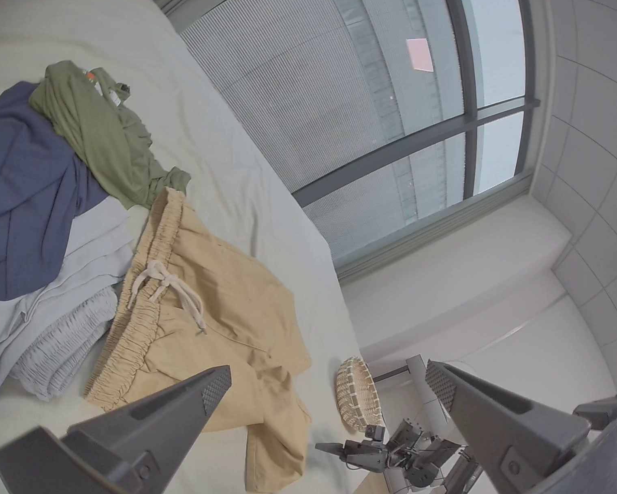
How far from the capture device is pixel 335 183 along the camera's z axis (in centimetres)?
159.6

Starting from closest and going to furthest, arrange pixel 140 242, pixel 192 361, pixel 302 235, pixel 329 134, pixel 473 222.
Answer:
1. pixel 192 361
2. pixel 140 242
3. pixel 302 235
4. pixel 329 134
5. pixel 473 222

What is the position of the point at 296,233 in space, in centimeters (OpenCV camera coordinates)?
(-5.9, -6.8, 102.0)

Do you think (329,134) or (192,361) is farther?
(329,134)

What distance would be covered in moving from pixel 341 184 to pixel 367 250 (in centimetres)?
76.5

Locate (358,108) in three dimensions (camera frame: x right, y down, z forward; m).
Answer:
(0.329, -0.964, 1.293)

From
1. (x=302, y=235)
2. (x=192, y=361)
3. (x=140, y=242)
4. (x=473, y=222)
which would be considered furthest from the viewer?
(x=473, y=222)

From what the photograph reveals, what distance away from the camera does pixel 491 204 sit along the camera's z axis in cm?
184.1

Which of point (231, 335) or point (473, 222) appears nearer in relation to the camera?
point (231, 335)

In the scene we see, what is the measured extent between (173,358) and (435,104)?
2005 mm

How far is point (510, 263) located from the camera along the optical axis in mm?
1578

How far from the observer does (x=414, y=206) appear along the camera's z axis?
6.362ft

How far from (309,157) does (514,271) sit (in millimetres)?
2235

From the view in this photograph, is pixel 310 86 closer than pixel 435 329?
Yes

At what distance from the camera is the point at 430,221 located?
1911mm

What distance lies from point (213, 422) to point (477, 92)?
2.376 m

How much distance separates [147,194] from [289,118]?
1.257m

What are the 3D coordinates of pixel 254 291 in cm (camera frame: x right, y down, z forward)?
(-12.2, 9.8, 46.3)

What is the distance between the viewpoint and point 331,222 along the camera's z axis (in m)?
1.902

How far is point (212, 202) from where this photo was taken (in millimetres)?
468

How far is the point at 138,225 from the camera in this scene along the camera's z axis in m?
0.260

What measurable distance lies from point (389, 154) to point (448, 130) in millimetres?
552

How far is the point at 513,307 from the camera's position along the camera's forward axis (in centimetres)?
183.5
